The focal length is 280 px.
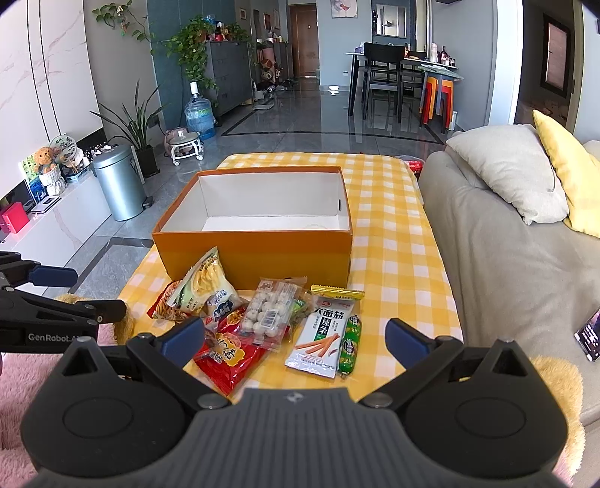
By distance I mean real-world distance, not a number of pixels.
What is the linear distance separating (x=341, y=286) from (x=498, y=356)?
13.77 inches

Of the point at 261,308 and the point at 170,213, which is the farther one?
the point at 170,213

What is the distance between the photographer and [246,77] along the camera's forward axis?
3.150 meters

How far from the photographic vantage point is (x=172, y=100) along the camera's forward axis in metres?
2.206

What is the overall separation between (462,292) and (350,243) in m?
0.389

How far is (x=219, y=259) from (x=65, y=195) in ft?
4.511

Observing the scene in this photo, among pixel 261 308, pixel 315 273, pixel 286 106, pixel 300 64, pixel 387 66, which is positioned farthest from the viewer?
pixel 300 64

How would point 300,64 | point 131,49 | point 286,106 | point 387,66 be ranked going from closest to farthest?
point 131,49, point 387,66, point 286,106, point 300,64

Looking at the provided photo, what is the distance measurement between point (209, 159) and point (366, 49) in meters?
1.892

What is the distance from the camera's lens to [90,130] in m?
1.367

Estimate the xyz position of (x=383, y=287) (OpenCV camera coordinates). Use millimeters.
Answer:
(137, 53, 423)

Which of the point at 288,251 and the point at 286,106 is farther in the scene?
the point at 286,106

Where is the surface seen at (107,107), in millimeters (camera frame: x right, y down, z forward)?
(-1342, -1041, 1470)

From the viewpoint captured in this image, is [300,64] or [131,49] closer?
[131,49]

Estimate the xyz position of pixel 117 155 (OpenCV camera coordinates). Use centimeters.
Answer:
(-93.0, -51.2, 118.4)

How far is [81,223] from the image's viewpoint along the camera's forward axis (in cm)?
122.6

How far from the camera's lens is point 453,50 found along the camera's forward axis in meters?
2.114

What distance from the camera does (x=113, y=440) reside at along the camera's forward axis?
0.037m

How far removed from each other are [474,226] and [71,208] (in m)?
1.753

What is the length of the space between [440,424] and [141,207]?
1691 millimetres

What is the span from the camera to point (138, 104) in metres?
1.734

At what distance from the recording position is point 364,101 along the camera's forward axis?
2.675 metres

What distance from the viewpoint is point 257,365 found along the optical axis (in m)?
0.338
